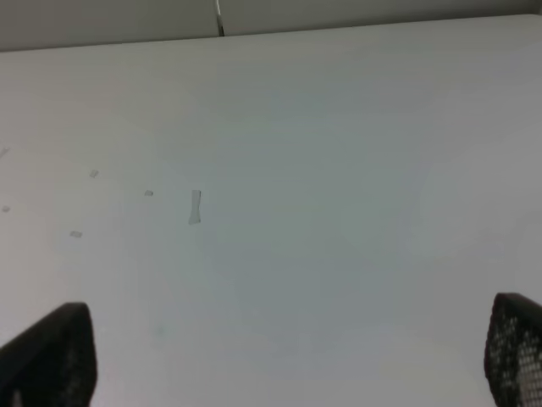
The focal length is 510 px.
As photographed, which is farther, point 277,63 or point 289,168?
point 277,63

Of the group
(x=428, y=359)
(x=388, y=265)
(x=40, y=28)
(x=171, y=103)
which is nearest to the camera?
(x=428, y=359)

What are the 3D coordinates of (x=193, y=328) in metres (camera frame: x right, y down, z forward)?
(-0.061, 0.097, 0.401)

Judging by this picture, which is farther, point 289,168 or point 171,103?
point 171,103

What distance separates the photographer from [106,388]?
0.374m

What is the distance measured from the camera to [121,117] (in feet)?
1.869

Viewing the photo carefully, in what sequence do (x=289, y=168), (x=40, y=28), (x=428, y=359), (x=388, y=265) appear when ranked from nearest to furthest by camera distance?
1. (x=428, y=359)
2. (x=388, y=265)
3. (x=289, y=168)
4. (x=40, y=28)

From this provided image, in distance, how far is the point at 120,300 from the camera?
0.419 metres

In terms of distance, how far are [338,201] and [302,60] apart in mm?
224

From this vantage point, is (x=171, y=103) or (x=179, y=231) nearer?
(x=179, y=231)

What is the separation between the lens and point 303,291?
41.6 centimetres

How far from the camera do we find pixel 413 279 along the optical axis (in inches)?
16.40

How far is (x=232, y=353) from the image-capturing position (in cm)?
38.6

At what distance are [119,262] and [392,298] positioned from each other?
22.9 centimetres

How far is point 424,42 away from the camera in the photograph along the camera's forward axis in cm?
63.2

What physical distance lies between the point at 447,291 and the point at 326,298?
3.72 inches

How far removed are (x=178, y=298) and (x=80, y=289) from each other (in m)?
0.082

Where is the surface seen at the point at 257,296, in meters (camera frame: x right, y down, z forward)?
(-0.013, 0.074, 0.415)

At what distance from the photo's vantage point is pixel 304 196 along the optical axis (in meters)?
0.482

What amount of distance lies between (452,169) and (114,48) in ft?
1.446

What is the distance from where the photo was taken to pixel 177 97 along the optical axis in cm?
58.7

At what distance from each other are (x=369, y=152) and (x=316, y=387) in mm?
245

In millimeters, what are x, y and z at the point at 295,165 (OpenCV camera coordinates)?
(22, -38, 509)
